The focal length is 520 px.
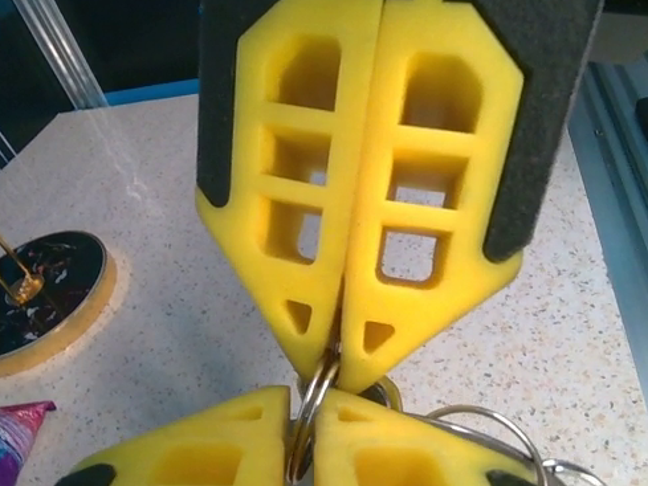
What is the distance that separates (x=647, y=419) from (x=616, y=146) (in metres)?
0.253

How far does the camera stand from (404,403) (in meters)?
0.315

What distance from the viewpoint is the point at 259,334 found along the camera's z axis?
0.379 meters

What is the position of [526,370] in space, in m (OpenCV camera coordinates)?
(0.119, 0.075, 0.314)

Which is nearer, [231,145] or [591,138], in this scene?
[231,145]

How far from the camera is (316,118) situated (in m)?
0.075

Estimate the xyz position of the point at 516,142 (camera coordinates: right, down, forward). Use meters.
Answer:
(0.026, -0.014, 0.071)

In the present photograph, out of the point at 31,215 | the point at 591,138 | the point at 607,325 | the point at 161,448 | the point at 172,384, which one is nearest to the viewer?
the point at 161,448

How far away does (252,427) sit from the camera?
0.246 ft

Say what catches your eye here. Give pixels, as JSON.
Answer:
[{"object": "ring", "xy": [320, 388]}]

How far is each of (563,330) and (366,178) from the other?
11.61 inches

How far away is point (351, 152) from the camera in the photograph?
7.5cm

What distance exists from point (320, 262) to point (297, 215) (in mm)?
16

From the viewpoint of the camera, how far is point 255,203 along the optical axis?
0.268ft

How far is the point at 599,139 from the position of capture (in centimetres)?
45.7

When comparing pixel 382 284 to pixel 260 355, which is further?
pixel 260 355

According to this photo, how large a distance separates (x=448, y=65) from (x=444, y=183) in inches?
0.77

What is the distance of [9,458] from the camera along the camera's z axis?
32.4 centimetres
